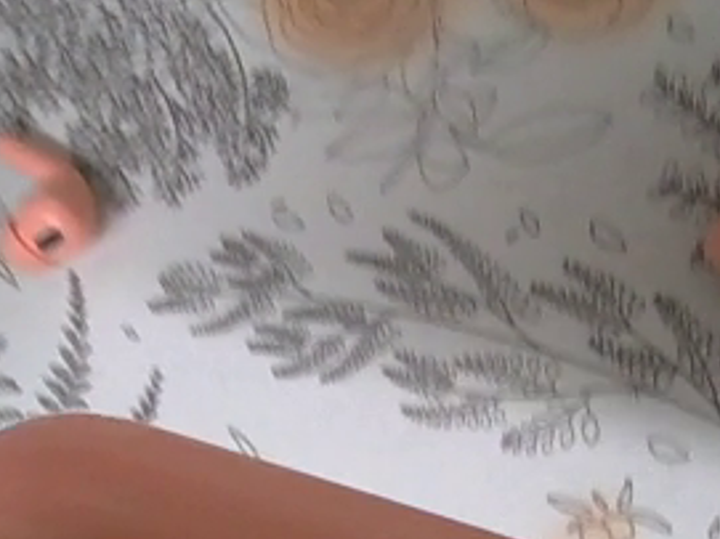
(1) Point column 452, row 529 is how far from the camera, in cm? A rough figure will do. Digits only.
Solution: 8
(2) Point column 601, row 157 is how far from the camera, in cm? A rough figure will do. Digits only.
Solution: 18
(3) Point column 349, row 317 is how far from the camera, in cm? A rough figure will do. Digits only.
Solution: 19
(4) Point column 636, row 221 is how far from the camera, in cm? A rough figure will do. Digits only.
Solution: 18
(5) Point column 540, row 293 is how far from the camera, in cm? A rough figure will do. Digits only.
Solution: 18
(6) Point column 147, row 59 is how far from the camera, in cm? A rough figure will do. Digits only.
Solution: 21
